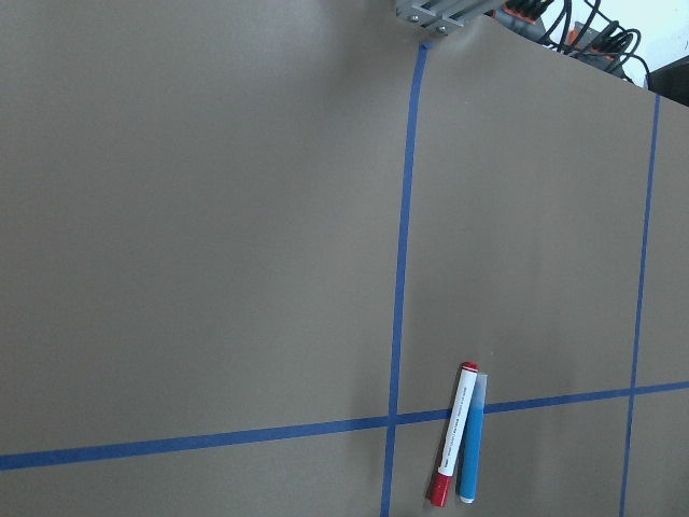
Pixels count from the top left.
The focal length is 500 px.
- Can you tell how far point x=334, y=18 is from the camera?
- Roughly 42.3 cm.
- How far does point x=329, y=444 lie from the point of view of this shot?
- Estimated at 44.1 cm.
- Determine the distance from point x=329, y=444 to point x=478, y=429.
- roughly 16.7 cm
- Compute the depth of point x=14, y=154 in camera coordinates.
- Its depth is about 31.6 cm.
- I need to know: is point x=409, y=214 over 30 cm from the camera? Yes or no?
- yes
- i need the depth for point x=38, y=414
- Estimated at 32.9 cm.
